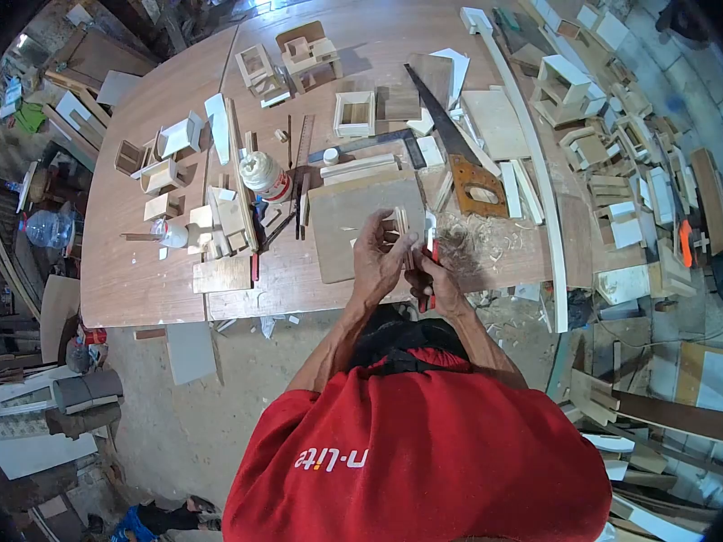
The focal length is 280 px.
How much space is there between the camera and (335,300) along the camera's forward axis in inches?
22.58

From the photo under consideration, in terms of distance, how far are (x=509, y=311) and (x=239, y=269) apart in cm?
124.4

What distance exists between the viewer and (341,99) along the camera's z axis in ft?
1.91

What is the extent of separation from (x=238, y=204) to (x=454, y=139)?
53.1 cm

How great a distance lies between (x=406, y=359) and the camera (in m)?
0.41

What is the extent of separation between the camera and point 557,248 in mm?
491

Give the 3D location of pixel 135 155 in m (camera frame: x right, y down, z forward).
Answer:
(-0.810, -0.424, 0.685)

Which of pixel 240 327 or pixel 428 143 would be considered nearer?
pixel 428 143

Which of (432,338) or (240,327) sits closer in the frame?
(432,338)

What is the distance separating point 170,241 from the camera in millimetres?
602

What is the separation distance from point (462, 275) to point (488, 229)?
0.391 feet

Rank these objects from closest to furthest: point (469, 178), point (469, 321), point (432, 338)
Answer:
point (469, 321), point (432, 338), point (469, 178)

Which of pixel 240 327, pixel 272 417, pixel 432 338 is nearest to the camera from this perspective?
pixel 272 417

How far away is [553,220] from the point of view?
0.50 meters

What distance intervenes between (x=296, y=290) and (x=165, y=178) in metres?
0.52

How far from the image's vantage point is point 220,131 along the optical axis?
0.67 m

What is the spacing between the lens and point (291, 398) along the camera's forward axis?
1.216ft

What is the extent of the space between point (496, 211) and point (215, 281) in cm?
66.5

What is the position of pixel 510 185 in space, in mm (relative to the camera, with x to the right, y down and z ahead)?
(337, -197, 547)

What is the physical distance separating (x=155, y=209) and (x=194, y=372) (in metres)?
0.87

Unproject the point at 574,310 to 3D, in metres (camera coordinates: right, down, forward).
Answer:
(1.190, 0.209, 1.203)

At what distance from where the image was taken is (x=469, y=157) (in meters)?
0.55

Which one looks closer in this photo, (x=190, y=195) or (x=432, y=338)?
(x=432, y=338)
